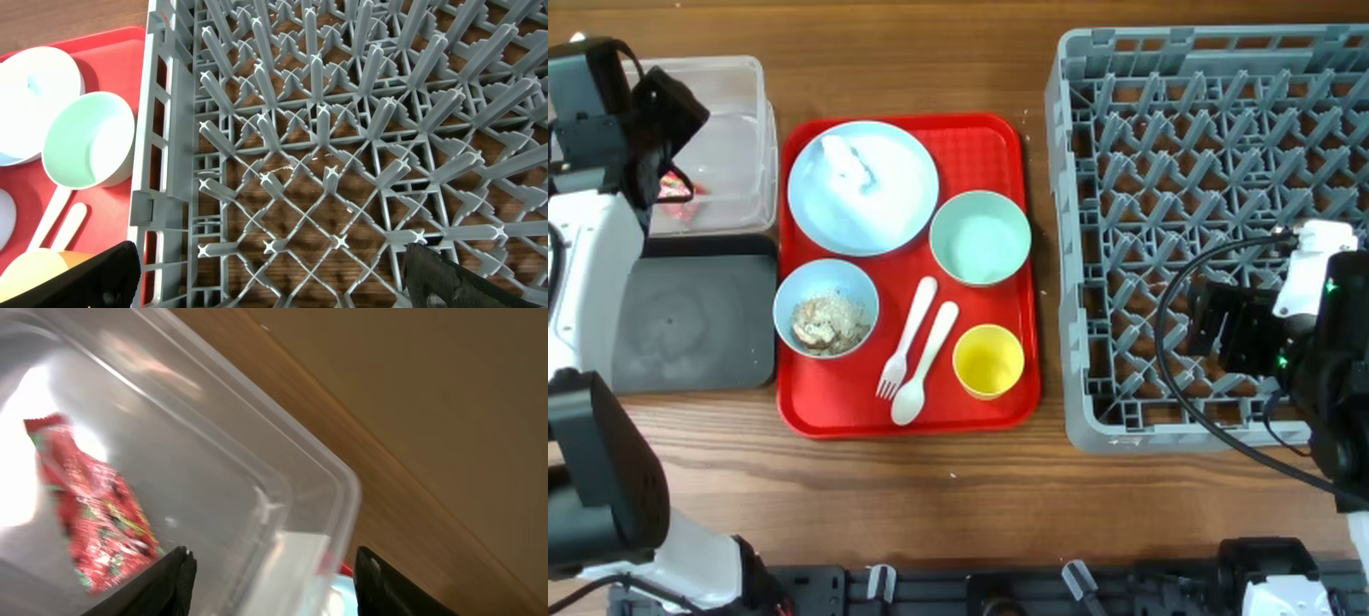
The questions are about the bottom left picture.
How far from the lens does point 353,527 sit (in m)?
0.335

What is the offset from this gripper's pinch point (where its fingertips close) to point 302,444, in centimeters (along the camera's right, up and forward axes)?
(2.1, 4.7, 10.9)

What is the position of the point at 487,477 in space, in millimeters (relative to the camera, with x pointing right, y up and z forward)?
(286, -20, 370)

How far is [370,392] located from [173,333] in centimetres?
24.8

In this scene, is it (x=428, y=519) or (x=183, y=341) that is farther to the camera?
(x=428, y=519)

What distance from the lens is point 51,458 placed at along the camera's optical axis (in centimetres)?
21.1

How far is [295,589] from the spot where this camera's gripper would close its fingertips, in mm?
111

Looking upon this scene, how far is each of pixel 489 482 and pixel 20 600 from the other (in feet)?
1.647

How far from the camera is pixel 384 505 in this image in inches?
14.39

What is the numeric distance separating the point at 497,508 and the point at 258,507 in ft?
1.135

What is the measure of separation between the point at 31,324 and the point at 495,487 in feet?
1.777

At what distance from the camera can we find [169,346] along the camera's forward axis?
0.671ft

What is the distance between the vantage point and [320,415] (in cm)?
34.8

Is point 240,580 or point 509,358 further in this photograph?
point 509,358

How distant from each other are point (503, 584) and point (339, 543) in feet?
1.420

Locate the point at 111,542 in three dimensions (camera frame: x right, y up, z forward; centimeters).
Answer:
(-12.6, -6.1, 21.4)

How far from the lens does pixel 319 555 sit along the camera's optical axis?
0.196m

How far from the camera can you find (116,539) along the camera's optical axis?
0.706ft

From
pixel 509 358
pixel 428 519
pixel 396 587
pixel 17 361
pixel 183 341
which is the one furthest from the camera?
pixel 428 519

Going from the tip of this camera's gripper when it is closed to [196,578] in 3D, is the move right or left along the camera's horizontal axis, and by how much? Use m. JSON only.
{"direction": "left", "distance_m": 0.066}

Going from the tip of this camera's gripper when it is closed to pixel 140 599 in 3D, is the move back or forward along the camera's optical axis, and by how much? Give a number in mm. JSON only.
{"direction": "back", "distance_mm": 34}

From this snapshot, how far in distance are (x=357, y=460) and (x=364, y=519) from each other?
74 millimetres

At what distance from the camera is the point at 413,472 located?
390 mm

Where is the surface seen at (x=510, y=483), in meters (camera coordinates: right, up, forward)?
(0.317, -0.028, 0.369)

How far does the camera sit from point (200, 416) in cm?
27.0

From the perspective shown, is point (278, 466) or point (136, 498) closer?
point (136, 498)

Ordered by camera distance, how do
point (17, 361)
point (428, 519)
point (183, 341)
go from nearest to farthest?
point (183, 341) < point (17, 361) < point (428, 519)
